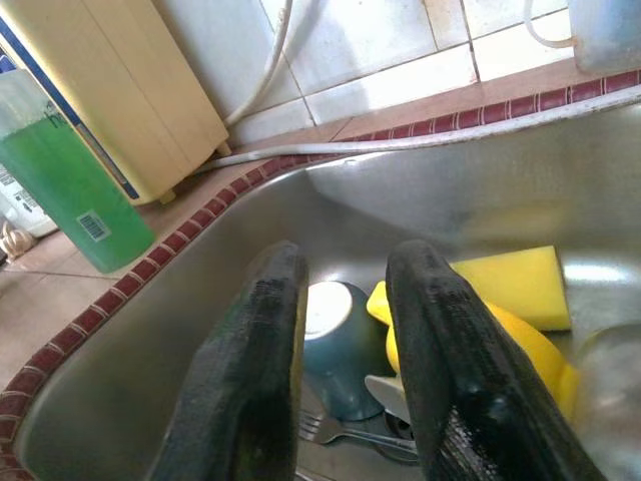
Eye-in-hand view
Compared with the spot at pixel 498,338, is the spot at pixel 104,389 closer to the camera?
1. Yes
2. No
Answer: 2.
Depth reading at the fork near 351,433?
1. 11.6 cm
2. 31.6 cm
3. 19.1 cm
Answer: 2.
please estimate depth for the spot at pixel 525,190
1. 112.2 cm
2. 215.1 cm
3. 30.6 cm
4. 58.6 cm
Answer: 3.
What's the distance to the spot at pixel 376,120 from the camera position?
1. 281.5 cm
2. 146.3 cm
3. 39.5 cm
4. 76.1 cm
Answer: 3.
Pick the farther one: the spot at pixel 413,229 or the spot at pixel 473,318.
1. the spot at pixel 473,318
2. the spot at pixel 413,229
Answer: 2.
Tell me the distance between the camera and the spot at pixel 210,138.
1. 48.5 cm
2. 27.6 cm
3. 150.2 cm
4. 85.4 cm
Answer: 1.
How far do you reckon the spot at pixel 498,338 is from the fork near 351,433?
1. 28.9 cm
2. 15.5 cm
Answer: 1.
